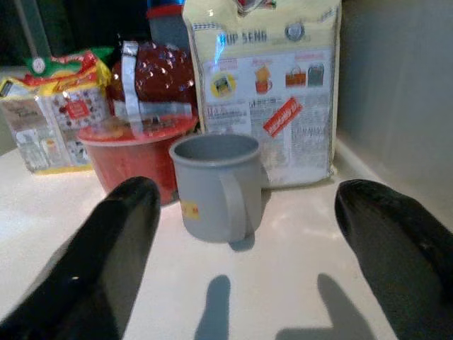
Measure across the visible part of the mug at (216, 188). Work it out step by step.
Real size: about 7.5 cm
Edges: (178, 194), (262, 181)
Size in pixels = sqrt((262 - 178)^2 + (194 - 181)^2) = 85 px
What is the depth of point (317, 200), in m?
0.30
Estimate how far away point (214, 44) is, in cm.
27.1
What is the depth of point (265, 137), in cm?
30.0
